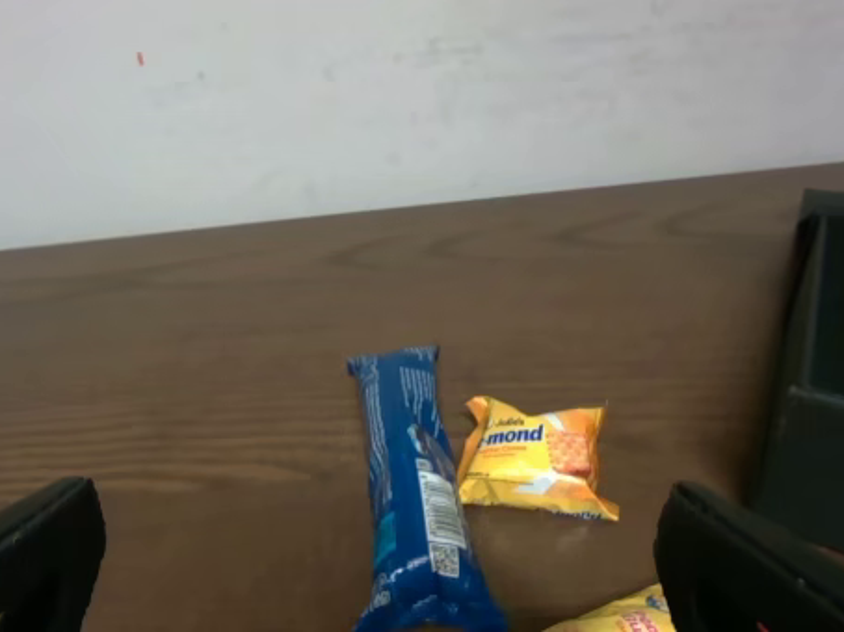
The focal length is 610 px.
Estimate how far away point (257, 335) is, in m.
0.44
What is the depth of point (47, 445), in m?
0.36
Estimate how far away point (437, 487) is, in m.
0.26
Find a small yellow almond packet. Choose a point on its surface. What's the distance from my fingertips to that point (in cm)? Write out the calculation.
Where the fingertips would meet: pixel (368, 512), depth ≈ 9.5 cm
Small yellow almond packet: pixel (528, 458), depth ≈ 27.8 cm
Forward = object depth − fingertip depth = 27.8 − 9.5 = 18.3 cm
Right of the fingertips ≈ 7.2 cm
Down from the fingertips ≈ 4.0 cm
Total distance = √(forward² + right² + down²) = √(18.3² + 7.2² + 4.0²) = 20.1 cm
